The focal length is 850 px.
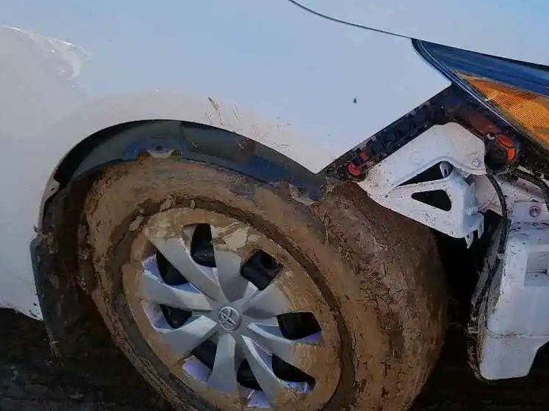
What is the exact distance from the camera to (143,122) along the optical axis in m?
1.86

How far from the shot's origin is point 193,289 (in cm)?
203

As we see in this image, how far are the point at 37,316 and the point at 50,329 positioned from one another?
0.15 ft

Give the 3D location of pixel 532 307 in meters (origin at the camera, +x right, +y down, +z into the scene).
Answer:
(0.52, 0.21, 1.68)

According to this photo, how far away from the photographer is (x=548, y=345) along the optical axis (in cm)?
205

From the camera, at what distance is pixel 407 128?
5.20 ft

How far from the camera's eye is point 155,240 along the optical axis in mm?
2027

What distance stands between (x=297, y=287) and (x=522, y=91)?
0.66m

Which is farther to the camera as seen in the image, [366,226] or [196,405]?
[196,405]

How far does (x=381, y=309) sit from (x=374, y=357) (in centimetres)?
13

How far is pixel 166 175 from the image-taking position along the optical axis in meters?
1.89

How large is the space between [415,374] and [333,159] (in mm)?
577

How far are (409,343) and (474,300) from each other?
17 cm

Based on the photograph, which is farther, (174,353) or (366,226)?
(174,353)

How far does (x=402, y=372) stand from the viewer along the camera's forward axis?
74.1 inches

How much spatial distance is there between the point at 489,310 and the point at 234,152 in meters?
0.62

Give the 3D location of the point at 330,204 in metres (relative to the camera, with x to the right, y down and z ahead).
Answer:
(0.12, 0.00, 1.74)

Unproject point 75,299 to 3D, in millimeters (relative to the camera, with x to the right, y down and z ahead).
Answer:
(-511, 243, 2289)

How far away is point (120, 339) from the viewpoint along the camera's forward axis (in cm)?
228

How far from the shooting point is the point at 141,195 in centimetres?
197

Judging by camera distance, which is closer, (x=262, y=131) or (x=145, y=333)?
(x=262, y=131)
